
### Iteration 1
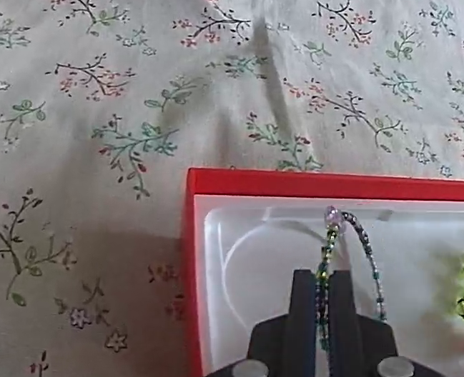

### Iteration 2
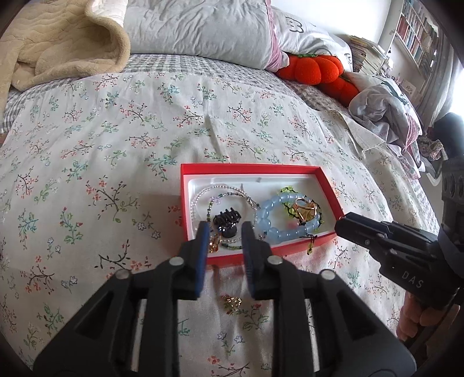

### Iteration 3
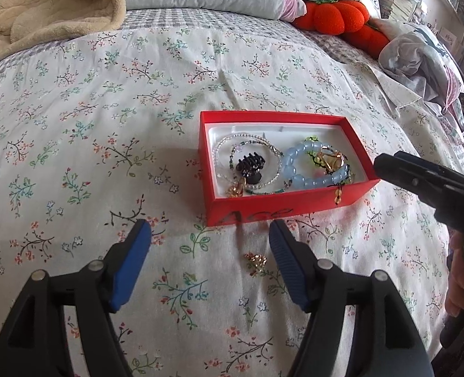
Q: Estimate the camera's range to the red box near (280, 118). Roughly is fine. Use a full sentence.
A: Along the camera's viewing axis, the red box near (280, 118) is 209 mm out.
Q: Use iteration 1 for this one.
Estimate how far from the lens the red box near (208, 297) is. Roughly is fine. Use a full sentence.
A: The z-distance from the camera to the red box near (208, 297) is 150 mm.
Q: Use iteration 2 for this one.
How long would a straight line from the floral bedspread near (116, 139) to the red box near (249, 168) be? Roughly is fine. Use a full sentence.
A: Measured point to point, the floral bedspread near (116, 139) and the red box near (249, 168) are 217 mm apart.
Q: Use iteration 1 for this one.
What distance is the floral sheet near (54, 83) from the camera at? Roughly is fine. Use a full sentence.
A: The floral sheet near (54, 83) lies at roughly 246 mm from the camera.
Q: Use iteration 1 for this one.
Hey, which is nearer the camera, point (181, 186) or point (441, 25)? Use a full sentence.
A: Of point (441, 25) and point (181, 186), the one nearer the lens is point (181, 186).
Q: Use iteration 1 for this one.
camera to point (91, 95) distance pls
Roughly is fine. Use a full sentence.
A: As far as I can tell, point (91, 95) is 245 mm from the camera.
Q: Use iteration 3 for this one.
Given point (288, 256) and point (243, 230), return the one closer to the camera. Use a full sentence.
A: Weighing point (288, 256) against point (243, 230) for camera distance, the nearer is point (288, 256).
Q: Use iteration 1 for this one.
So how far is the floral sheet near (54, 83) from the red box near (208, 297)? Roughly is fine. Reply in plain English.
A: Straight-line distance, the floral sheet near (54, 83) to the red box near (208, 297): 170 mm.
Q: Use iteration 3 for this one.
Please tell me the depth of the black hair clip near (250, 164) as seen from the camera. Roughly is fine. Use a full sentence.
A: The camera is separated from the black hair clip near (250, 164) by 171 mm.
